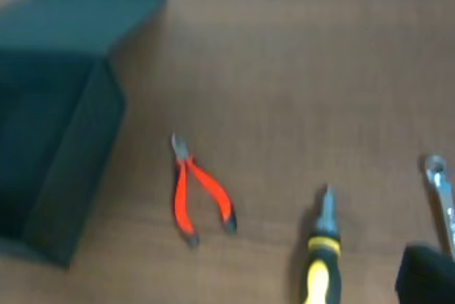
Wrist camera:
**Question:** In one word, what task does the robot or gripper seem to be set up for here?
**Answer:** Tidying

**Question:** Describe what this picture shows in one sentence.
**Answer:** A pair of pliers with red-orange handles, a yellow and black screwdriver and a silver wrench lie on a brown surface, with an open dark teal box at the left.

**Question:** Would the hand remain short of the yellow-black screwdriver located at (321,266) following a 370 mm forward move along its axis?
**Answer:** no

